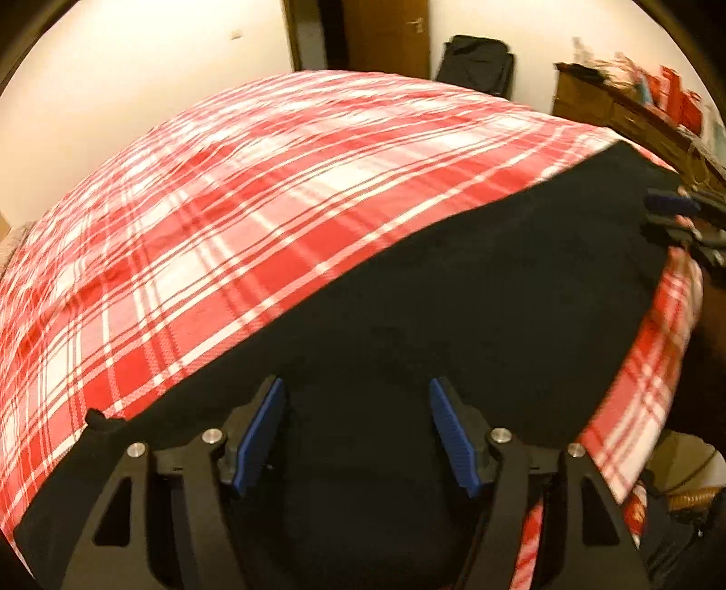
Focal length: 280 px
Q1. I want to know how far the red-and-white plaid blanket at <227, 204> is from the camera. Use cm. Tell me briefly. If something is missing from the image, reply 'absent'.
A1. Roughly 23.9 centimetres.

